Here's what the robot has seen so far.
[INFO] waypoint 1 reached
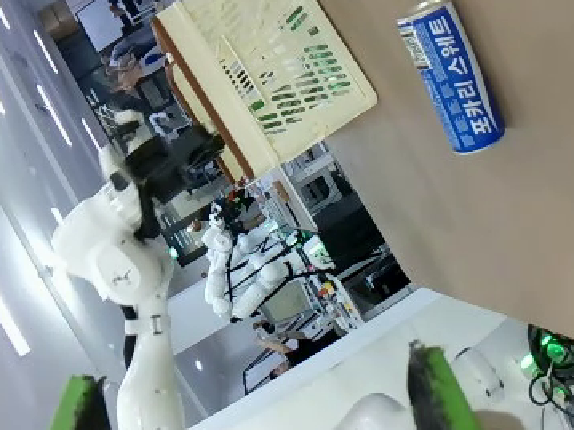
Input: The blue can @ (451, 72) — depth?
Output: About 0.46 m
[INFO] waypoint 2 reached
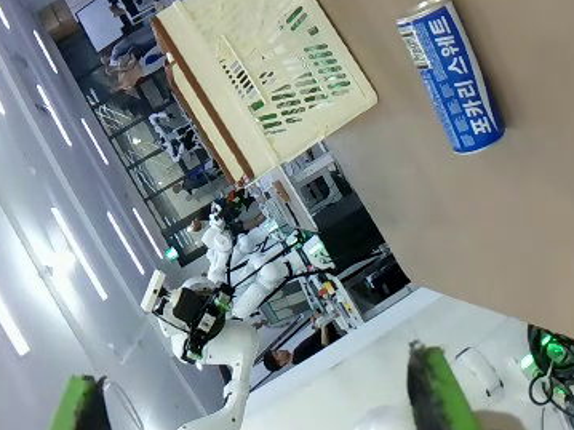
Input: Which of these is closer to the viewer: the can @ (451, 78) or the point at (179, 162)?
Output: The can @ (451, 78)
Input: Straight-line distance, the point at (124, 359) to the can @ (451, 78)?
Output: About 5.11 m
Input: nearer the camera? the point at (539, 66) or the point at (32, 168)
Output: The point at (539, 66)
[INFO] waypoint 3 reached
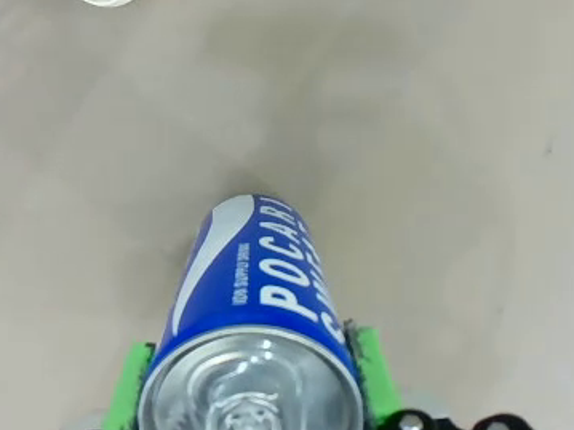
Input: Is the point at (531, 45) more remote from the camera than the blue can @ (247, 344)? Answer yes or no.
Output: Yes
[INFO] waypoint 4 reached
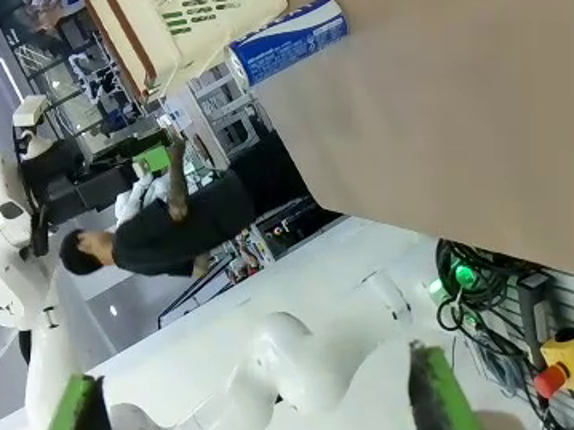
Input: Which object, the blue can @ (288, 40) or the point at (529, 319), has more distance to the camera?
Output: The point at (529, 319)
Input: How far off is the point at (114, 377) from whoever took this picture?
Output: About 1.87 m
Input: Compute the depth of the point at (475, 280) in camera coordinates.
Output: About 0.89 m
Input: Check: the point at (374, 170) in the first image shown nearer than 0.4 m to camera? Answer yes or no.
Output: No
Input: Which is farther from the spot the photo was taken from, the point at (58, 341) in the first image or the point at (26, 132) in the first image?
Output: The point at (26, 132) in the first image
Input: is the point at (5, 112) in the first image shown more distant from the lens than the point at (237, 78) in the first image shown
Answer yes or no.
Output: Yes
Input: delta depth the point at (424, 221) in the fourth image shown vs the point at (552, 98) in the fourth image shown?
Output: About 0.33 m
